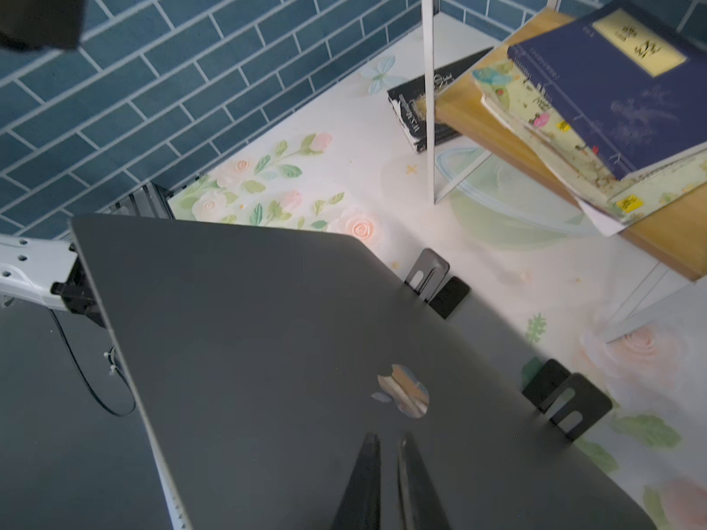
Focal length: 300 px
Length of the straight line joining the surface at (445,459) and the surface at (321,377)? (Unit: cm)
6.1 cm
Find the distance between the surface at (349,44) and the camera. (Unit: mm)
683 mm
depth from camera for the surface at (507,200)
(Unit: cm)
44.8 cm
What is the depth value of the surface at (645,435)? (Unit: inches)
11.2 in
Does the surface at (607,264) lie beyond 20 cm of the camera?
Yes
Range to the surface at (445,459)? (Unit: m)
0.120 m
